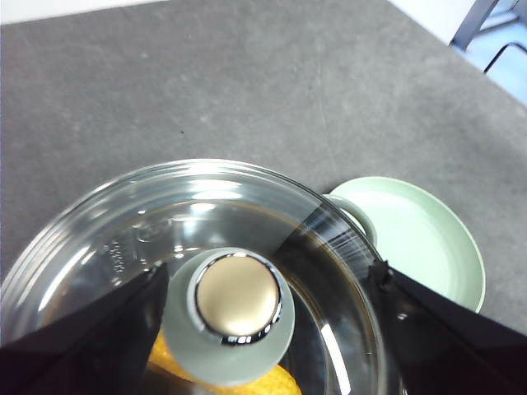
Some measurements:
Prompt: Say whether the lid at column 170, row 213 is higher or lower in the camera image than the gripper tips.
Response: Higher.

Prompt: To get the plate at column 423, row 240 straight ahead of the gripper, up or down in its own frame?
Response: Down.

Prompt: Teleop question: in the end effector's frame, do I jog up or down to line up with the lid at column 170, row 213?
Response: Down.

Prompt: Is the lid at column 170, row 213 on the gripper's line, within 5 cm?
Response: No.

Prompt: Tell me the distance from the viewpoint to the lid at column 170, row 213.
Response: 28 cm.

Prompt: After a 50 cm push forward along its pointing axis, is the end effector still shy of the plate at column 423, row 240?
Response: No.

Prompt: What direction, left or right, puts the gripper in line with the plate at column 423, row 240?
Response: Right.

